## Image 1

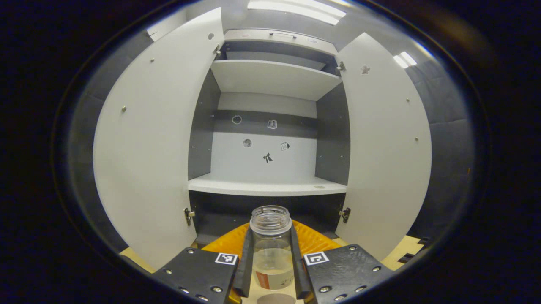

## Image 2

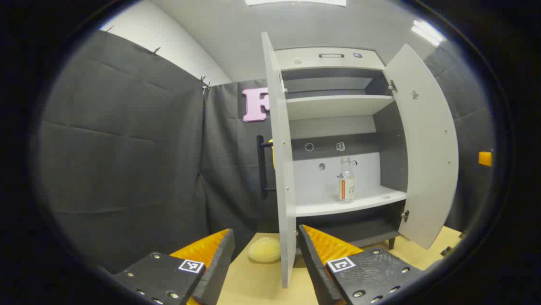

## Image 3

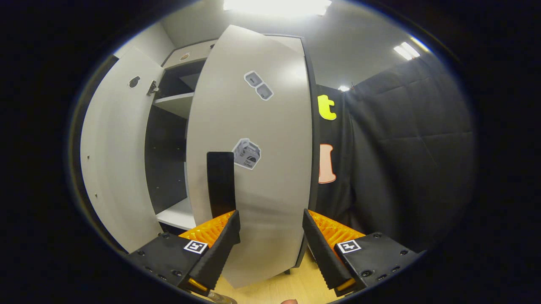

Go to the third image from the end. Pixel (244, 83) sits 530mm from the camera.
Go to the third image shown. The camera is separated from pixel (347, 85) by 1063mm.
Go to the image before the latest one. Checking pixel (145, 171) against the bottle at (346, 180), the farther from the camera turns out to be pixel (145, 171).
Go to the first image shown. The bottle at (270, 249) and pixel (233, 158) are 556mm apart.
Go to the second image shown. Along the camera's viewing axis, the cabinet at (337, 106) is 267mm out.
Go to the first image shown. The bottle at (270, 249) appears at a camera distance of 96mm.
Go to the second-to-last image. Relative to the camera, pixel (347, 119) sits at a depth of 346mm.
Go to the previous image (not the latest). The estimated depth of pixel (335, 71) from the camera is 229mm.
